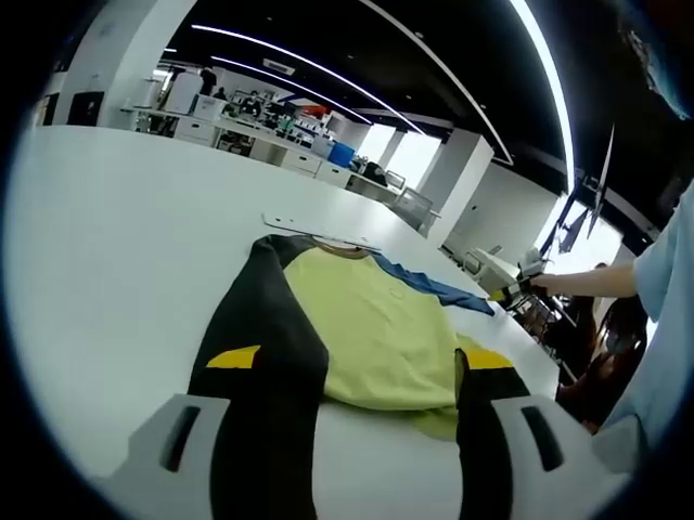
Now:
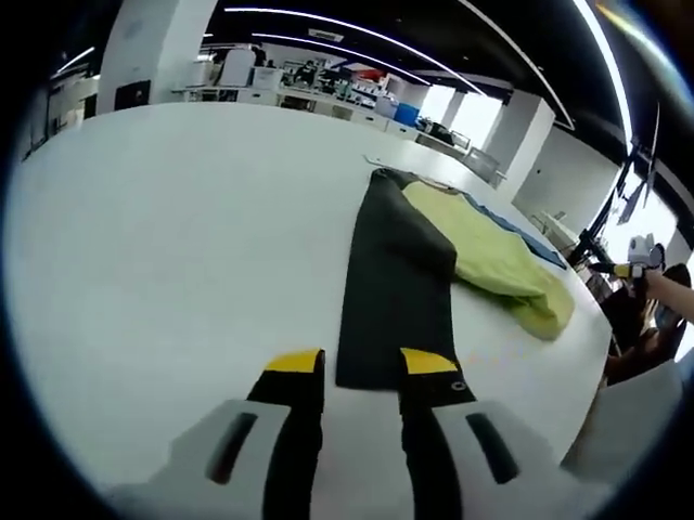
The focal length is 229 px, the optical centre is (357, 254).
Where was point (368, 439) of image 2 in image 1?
out of view
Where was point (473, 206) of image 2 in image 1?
[383, 268]
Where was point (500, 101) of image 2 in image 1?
[439, 140]
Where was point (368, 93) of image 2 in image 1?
[309, 130]
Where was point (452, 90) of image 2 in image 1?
[393, 129]
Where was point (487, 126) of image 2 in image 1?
[424, 165]
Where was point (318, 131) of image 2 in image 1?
[225, 180]
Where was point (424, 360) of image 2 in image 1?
out of view
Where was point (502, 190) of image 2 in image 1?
[434, 230]
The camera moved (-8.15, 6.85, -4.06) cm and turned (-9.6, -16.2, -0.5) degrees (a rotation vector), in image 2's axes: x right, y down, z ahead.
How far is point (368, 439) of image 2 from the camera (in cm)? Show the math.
Match in image 1: out of view, so can't triangulate
Depth ≈ 9.6 cm
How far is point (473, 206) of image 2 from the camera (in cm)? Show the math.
Match in image 1: (383, 268)
Lens distortion: too large to triangulate
Depth ≈ 47.2 cm
